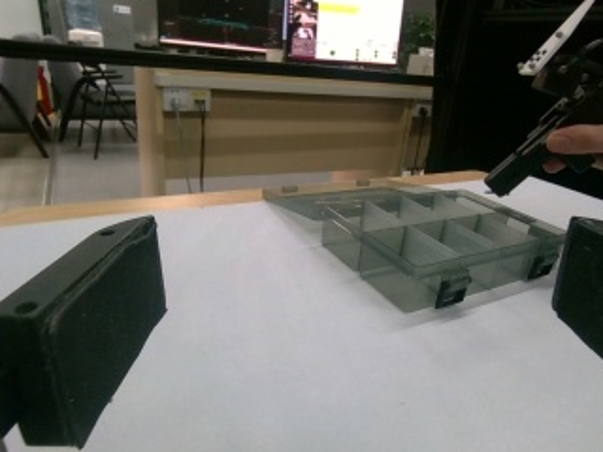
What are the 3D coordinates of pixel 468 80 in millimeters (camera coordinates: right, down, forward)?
(581, -507, 1398)

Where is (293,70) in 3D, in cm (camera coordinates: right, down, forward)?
(-2.5, -47.6, 125.3)

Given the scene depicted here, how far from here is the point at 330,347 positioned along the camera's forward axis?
0.269 m

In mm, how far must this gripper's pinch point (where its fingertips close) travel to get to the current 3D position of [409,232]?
255

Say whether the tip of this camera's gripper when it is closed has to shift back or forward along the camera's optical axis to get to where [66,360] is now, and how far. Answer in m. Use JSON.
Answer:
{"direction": "back", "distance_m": 0.048}

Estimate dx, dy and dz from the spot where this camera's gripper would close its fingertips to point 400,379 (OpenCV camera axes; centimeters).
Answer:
(4.7, 9.1, 13.5)

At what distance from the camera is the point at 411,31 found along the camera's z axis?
7.155 feet

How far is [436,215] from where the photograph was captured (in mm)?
396

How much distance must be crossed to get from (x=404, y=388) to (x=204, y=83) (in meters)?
1.504

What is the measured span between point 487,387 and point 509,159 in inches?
9.58

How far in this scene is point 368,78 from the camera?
4.404ft

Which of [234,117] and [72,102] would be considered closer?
[234,117]

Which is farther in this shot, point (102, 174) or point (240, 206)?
point (102, 174)

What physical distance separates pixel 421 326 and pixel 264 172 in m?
1.528

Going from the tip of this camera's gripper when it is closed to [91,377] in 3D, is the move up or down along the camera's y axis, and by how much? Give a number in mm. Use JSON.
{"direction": "down", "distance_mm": 23}

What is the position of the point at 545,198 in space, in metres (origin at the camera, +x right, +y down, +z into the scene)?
(0.381, -0.042, 0.622)

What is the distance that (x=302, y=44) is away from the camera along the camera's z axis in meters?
1.937

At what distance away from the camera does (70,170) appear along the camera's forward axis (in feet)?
8.795

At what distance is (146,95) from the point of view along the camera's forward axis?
1601mm

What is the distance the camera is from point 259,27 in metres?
1.878

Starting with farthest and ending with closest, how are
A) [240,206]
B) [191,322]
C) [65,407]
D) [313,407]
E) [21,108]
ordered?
1. [21,108]
2. [240,206]
3. [191,322]
4. [313,407]
5. [65,407]

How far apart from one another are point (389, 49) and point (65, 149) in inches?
96.47

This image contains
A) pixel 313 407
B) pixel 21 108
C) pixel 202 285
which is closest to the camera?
pixel 313 407

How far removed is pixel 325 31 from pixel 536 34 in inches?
40.60

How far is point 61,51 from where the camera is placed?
0.983 metres

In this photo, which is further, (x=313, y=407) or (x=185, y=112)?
(x=185, y=112)

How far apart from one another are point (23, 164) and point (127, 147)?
74.6cm
